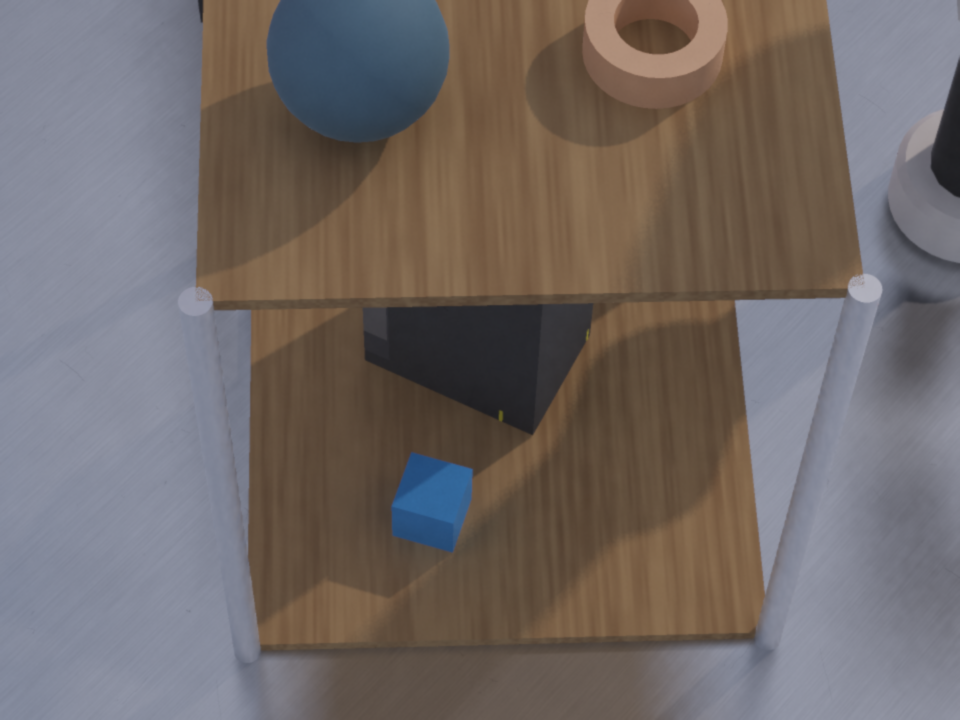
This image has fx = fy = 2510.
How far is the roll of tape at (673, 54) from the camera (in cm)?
93.2
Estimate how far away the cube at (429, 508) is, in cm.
121.1
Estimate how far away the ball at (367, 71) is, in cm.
90.8
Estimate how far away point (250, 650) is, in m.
1.143
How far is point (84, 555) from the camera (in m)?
1.181
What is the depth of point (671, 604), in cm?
116.6
